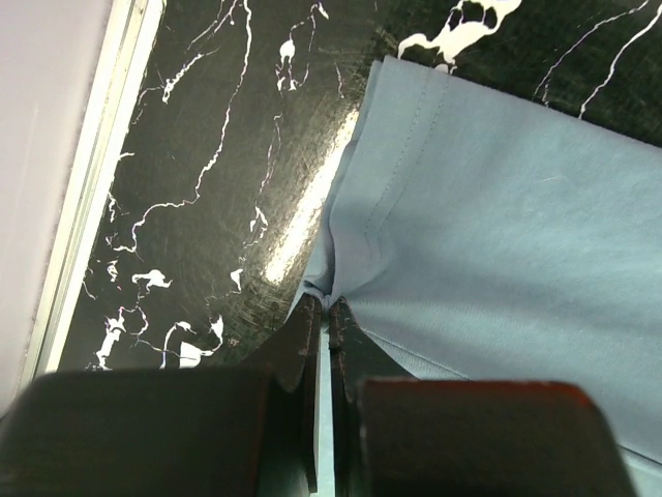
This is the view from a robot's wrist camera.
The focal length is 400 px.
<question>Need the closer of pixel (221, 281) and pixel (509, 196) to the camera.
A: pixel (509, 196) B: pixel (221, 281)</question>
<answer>A: pixel (509, 196)</answer>
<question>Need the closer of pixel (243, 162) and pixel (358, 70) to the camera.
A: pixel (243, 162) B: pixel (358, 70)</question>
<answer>B: pixel (358, 70)</answer>
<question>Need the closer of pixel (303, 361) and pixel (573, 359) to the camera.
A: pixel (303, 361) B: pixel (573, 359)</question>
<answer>A: pixel (303, 361)</answer>
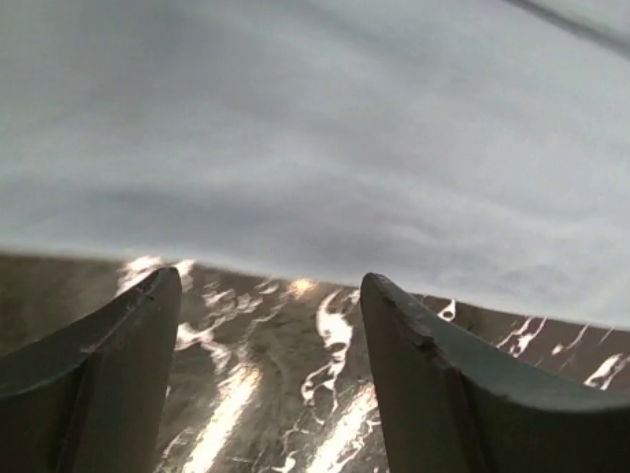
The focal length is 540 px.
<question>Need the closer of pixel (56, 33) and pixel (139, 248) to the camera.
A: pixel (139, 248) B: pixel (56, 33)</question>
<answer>B: pixel (56, 33)</answer>
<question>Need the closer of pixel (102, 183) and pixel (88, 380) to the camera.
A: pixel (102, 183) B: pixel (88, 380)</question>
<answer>B: pixel (88, 380)</answer>
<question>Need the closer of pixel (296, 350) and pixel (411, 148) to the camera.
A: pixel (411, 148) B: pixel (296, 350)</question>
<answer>A: pixel (411, 148)</answer>
